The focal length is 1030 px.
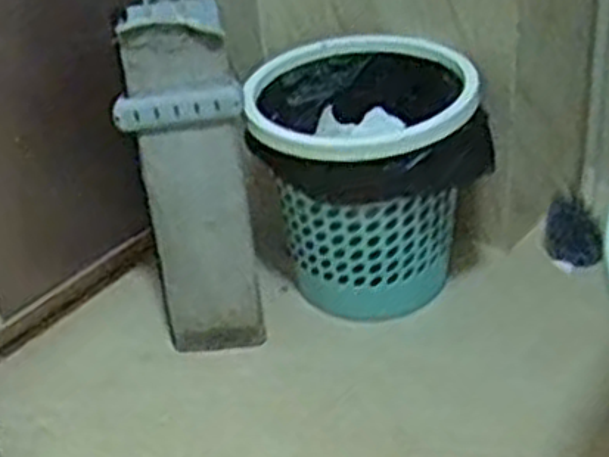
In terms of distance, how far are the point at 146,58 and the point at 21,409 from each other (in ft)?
1.366

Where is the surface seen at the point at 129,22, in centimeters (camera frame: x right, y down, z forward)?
(-18.6, -21.7, 109.6)

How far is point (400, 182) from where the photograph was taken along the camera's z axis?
1105 mm

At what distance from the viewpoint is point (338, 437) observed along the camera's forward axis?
1109 mm

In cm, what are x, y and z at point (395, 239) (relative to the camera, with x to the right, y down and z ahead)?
(10.3, 1.3, 115.9)

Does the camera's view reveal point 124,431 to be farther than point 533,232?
No

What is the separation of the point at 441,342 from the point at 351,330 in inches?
4.29

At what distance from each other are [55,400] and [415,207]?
46.6cm

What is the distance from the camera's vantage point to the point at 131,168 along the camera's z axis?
3.795 feet

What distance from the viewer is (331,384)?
3.843ft

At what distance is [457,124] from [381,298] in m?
0.241

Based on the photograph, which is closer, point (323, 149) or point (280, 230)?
point (323, 149)

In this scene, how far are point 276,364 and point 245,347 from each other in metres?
0.051

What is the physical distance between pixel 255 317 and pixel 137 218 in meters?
0.180

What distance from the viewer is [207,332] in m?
1.220

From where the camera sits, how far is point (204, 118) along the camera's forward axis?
1.121 m

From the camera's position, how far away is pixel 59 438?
113.3cm

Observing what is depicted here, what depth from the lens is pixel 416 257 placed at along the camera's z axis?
1.194m

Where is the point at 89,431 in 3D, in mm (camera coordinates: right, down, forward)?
(-242, 228, 1144)

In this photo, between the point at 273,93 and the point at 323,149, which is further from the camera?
the point at 273,93

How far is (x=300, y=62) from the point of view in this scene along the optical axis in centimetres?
124.2
